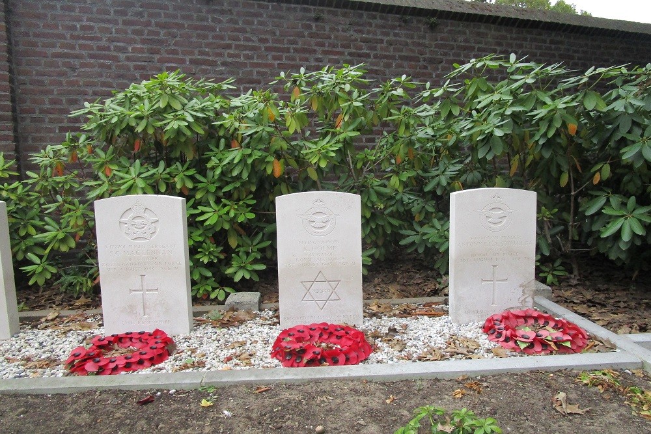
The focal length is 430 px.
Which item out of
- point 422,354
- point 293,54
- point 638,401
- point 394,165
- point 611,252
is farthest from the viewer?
point 293,54

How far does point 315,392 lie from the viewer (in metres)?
2.38

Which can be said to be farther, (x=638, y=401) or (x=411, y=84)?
(x=411, y=84)

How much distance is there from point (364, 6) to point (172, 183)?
3559mm

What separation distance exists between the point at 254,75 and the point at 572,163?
3829 mm

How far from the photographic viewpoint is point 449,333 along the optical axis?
3309mm

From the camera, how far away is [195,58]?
17.5 feet

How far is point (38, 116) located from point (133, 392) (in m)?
3.90

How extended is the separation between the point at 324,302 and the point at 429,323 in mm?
879

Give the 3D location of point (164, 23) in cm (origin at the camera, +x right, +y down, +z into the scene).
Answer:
(-196, -235, 520)

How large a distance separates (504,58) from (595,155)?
2.46m

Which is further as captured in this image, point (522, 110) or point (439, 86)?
point (439, 86)

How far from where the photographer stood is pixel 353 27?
5750mm

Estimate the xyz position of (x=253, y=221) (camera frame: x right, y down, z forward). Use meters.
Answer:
(-0.75, 0.05, 4.42)

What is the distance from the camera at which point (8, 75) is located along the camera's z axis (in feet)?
15.0

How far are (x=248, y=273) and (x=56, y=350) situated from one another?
1613 millimetres

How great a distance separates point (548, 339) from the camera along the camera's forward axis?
290 cm

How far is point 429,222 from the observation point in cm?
468

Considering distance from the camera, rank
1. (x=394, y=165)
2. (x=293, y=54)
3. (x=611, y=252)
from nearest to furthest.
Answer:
(x=611, y=252) → (x=394, y=165) → (x=293, y=54)

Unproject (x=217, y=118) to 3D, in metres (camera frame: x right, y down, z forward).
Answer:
(-1.07, -0.98, 4.24)

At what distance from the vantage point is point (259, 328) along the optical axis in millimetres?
3426

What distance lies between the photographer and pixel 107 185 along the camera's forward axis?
3.85 meters
